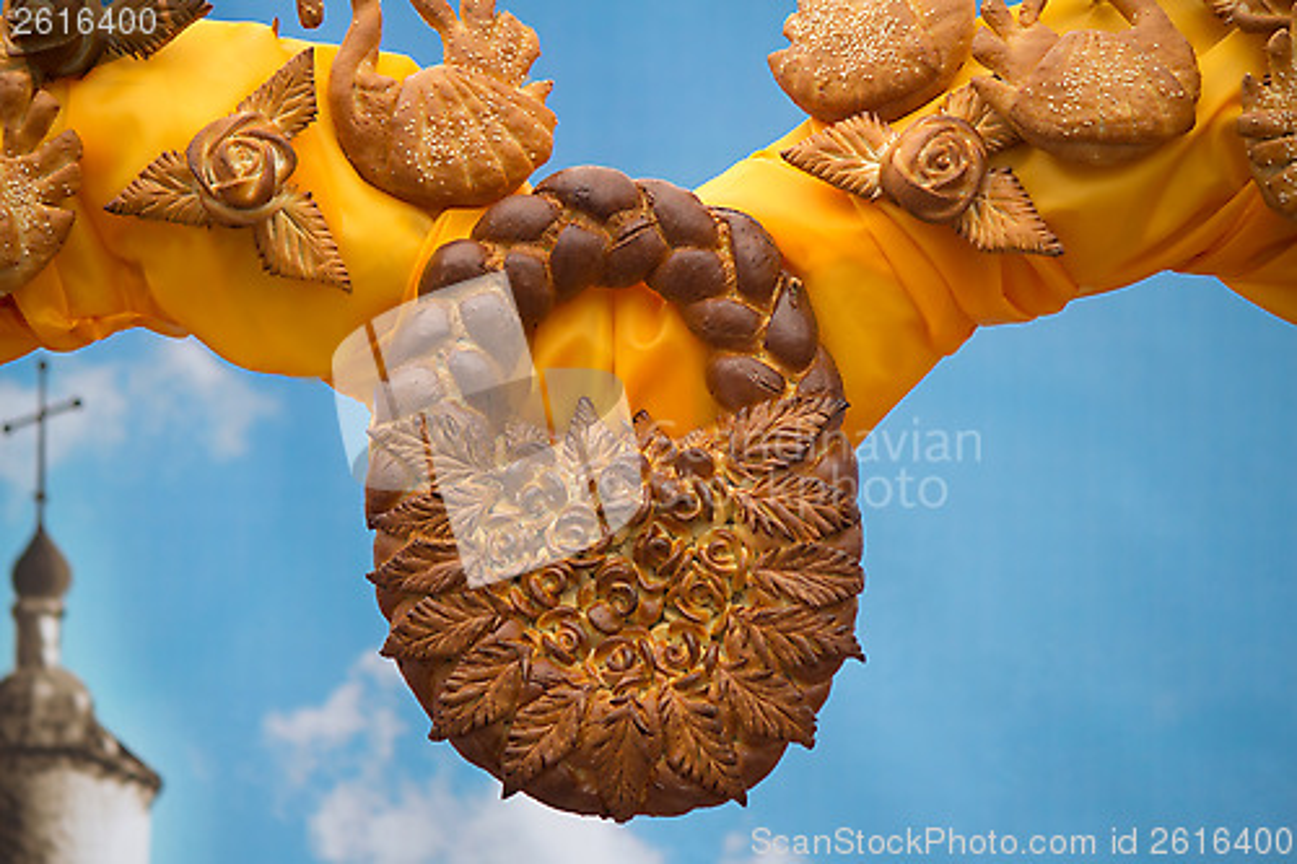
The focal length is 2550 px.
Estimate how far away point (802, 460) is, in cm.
148.4
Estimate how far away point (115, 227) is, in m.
1.529
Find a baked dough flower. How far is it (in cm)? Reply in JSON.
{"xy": [935, 172], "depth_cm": 149.6}
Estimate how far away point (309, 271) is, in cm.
149.0
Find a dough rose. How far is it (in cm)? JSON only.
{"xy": [935, 167], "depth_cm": 149.8}
